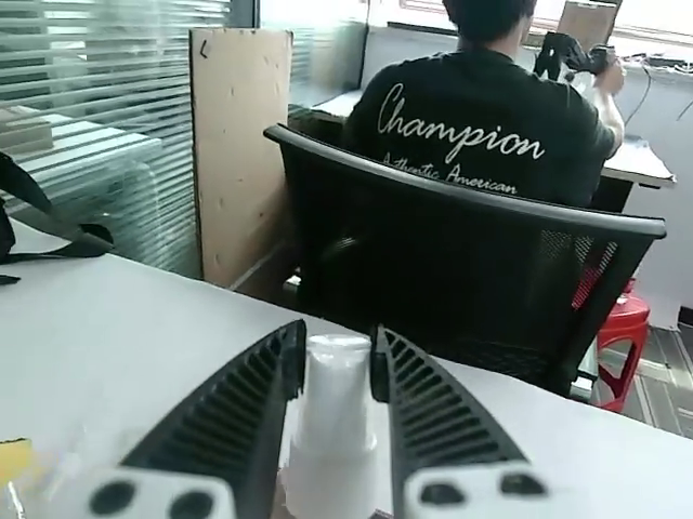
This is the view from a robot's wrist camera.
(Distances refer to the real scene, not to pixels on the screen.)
Between the point at (167, 453) and the point at (212, 416), the distance is 0.5 in.
From where the picture was taken, the point at (212, 416) is about 3.7 in away.
The z-distance from the camera to the point at (167, 453) is 3.3 in.
